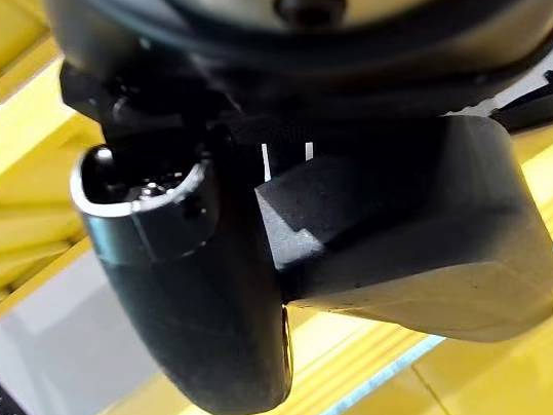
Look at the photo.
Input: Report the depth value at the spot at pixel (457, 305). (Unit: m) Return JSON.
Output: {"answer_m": 0.088}
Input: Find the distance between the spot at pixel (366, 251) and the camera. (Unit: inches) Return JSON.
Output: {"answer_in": 3.0}
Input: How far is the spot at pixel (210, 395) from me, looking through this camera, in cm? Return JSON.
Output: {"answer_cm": 7.5}
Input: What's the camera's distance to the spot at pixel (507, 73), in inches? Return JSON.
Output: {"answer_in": 2.1}
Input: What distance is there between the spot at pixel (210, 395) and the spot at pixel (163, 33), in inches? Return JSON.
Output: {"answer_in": 3.0}
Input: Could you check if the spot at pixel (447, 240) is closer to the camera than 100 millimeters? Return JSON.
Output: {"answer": true}
